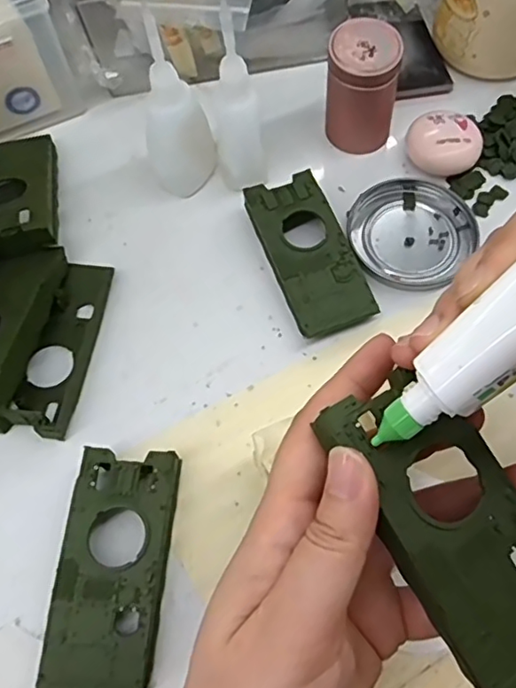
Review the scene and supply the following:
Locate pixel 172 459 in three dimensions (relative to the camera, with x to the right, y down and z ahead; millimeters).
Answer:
(-40, 57, 291)

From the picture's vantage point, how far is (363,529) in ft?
0.567

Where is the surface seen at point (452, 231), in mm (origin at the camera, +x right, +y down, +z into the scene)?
(124, -70, 357)

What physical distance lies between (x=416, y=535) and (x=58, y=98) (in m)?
0.369

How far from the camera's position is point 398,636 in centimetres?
20.1

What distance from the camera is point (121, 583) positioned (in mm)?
268

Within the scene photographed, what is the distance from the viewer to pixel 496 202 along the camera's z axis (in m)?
0.365

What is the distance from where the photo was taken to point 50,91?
40.0cm

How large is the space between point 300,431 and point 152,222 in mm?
224

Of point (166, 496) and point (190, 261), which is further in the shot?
point (190, 261)

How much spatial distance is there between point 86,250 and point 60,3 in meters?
0.160

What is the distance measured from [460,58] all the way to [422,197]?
0.120 m

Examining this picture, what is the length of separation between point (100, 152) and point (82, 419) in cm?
18.8

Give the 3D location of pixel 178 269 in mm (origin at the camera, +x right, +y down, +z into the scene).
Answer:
(-46, -44, 357)

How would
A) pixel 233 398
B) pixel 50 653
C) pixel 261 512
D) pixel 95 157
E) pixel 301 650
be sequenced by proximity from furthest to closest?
pixel 95 157 > pixel 233 398 > pixel 50 653 > pixel 261 512 > pixel 301 650

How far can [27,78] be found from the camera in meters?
0.386

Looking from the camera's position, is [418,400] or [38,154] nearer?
[418,400]

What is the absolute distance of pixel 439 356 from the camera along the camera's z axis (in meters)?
0.162

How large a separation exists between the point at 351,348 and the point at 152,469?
0.408ft

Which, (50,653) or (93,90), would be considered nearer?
(50,653)

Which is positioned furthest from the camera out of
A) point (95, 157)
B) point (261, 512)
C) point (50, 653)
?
point (95, 157)

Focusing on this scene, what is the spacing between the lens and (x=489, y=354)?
0.507ft

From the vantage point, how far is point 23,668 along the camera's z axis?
0.272m
